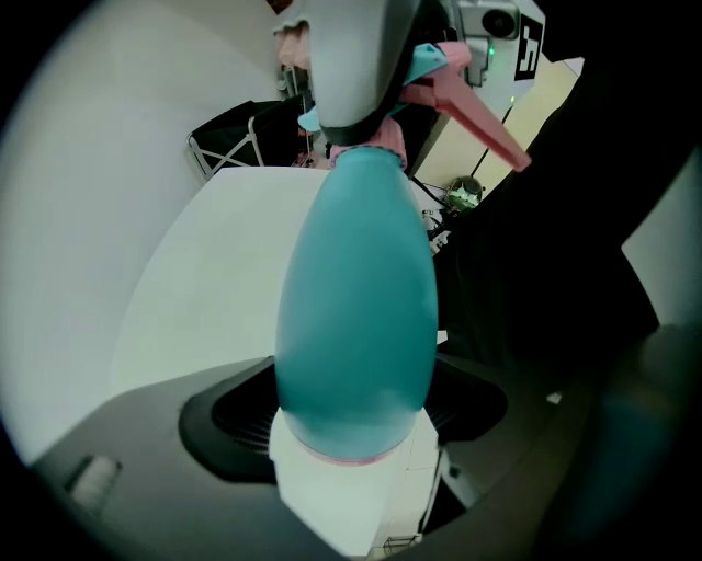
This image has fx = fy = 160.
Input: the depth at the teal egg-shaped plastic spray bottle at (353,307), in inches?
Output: 2.6 inches.
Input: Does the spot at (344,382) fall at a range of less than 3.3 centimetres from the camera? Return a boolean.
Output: False
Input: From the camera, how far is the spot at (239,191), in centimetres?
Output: 35.4 centimetres.
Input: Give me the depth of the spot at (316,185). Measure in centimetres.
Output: 36.7 centimetres.
